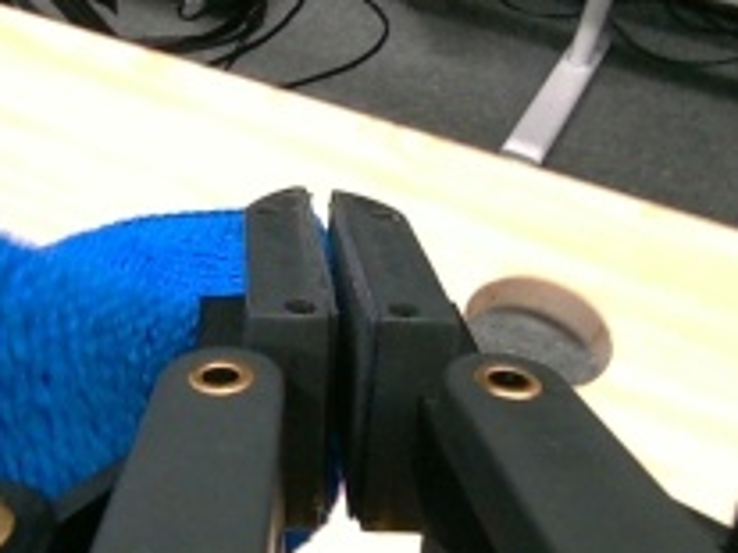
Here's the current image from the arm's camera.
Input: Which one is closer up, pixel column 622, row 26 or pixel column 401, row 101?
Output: Pixel column 401, row 101
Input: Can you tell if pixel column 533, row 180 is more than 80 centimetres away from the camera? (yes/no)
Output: No
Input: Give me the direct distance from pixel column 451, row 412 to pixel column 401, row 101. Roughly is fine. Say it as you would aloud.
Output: One hundred forty centimetres
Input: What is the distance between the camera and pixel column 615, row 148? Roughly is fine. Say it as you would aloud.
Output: One hundred forty centimetres
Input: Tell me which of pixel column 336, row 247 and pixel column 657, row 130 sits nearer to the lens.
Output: Pixel column 336, row 247
